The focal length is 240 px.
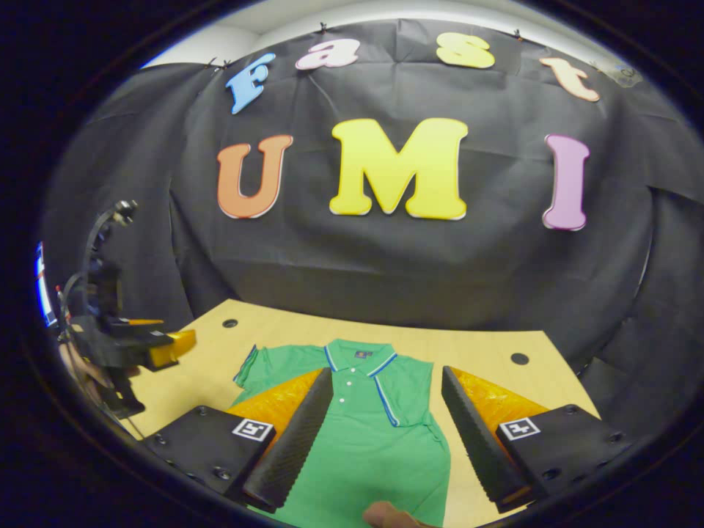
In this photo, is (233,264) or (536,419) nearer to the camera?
(536,419)

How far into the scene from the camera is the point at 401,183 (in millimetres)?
540

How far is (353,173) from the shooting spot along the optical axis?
56.9cm

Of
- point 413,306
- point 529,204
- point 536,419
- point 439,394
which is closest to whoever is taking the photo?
point 536,419

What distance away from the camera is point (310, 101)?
0.55m

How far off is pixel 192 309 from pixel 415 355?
96.0 centimetres

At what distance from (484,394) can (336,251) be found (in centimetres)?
56.8

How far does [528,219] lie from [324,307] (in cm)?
64.2

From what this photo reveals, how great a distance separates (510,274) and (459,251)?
6.40 inches

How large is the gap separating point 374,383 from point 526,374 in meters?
0.36

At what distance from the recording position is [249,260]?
2.354 feet

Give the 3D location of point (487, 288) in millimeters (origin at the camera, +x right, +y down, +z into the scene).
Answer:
(357, 73, 549)

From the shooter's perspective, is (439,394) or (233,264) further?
(233,264)

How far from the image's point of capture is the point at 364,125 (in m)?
0.53

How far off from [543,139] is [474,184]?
274mm

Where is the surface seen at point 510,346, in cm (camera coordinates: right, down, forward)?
(42.7, 25.7, 49.9)

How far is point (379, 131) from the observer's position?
520 mm

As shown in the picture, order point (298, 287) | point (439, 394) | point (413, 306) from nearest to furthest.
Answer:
point (439, 394), point (413, 306), point (298, 287)

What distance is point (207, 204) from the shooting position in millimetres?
708

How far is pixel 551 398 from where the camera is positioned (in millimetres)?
275

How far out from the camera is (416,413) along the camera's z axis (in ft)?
1.10

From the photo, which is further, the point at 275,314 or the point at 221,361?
the point at 275,314

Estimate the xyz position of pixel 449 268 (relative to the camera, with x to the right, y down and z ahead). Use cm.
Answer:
(24.4, 1.1, 55.9)
